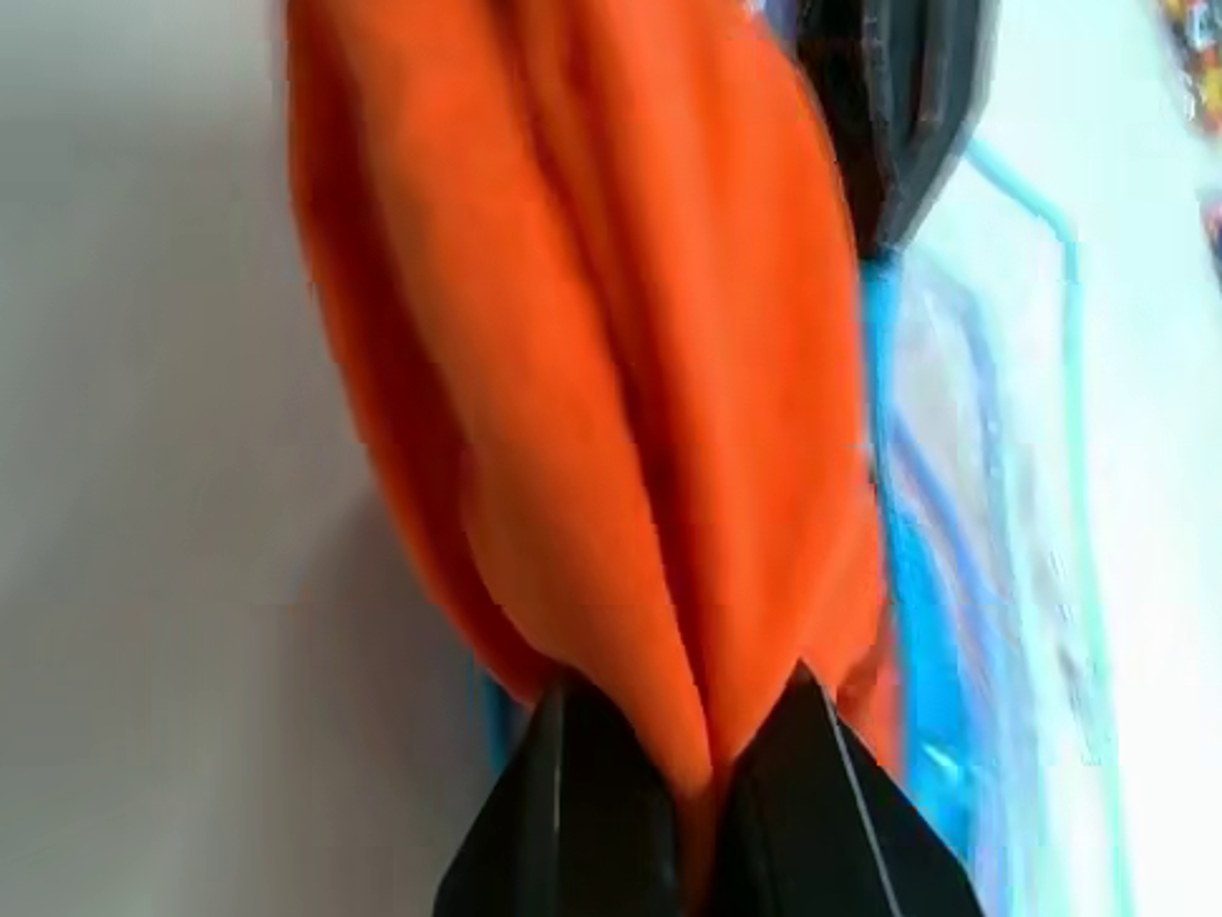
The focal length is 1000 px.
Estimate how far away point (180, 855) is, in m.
0.127
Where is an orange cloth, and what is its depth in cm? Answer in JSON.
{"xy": [570, 187], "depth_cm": 6.9}
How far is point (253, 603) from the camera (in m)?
0.139
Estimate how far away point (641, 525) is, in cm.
6.8
